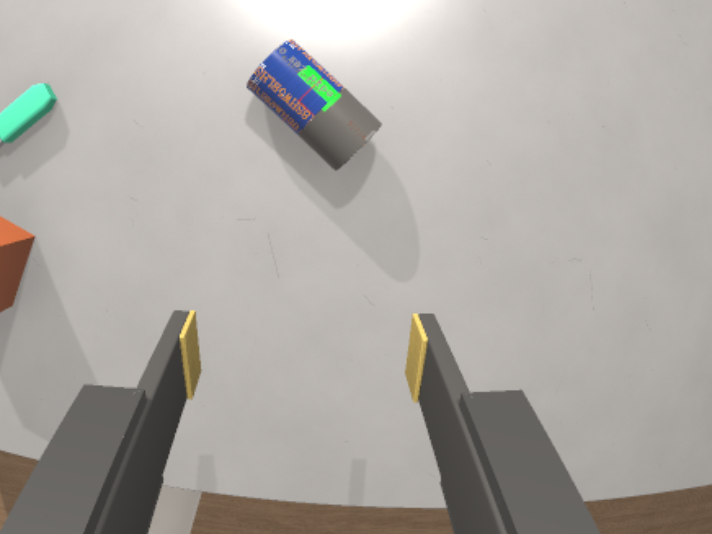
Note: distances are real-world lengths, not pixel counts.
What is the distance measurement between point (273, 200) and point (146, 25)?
0.12 metres

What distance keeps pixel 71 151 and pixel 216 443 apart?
0.624 feet

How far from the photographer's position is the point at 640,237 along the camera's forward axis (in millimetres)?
290

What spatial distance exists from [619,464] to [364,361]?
216 millimetres

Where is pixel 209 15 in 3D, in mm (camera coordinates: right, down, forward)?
(-75, -134, 239)

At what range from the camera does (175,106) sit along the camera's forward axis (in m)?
0.25

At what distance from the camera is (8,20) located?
223 millimetres

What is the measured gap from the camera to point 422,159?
266mm

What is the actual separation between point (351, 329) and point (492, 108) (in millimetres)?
145

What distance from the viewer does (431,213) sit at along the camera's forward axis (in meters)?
0.27

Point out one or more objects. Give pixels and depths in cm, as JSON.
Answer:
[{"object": "plug", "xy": [18, 118], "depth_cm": 22.5}, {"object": "battery", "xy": [312, 103], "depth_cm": 22.3}]

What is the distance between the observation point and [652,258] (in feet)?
0.96

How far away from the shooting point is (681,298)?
30.2cm

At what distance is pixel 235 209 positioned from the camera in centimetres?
26.0

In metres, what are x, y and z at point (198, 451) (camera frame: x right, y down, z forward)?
(-0.094, 0.113, 0.284)
